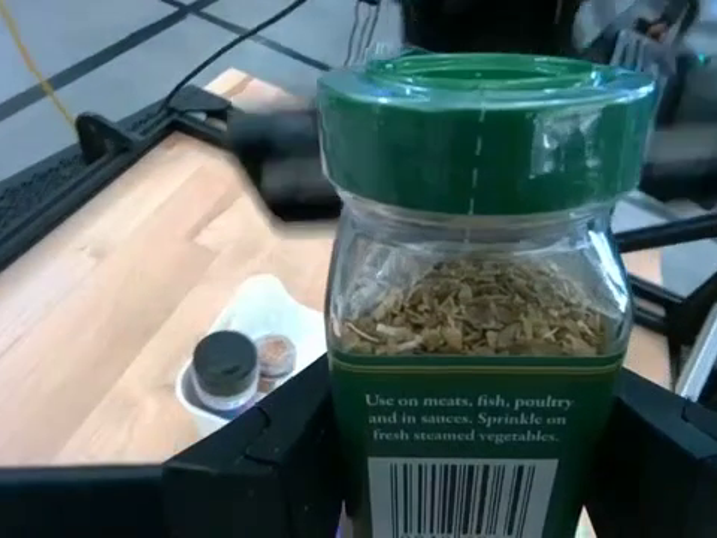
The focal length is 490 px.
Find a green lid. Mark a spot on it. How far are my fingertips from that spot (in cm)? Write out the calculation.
Where the fingertips would meet: at (449, 359), depth ~ 11.0 cm
Green lid: at (465, 133), depth ~ 5.1 cm
Ahead = object depth - fingertip depth = 5.1 - 11.0 = -5.9 cm
Right of the fingertips ~ -0.4 cm
Down from the fingertips ~ -3.4 cm
Distance = sqrt(ahead**2 + right**2 + down**2) = sqrt((-5.9)**2 + (-0.4)**2 + (-3.4)**2) = 6.8 cm
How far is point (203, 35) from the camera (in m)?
2.375
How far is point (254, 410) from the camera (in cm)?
7.3
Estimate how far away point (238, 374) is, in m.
0.342
